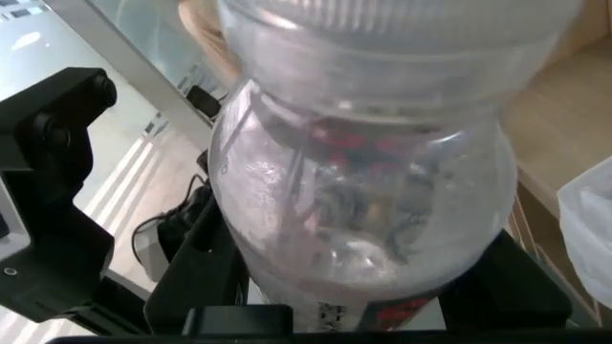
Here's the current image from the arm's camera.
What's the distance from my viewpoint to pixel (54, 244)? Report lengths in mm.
202
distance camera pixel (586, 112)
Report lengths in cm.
60.3
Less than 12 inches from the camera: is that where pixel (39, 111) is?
Yes
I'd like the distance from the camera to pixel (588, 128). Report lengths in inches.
22.9
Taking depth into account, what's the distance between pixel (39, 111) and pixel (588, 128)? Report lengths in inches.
31.0
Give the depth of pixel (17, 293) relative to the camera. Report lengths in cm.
21.1
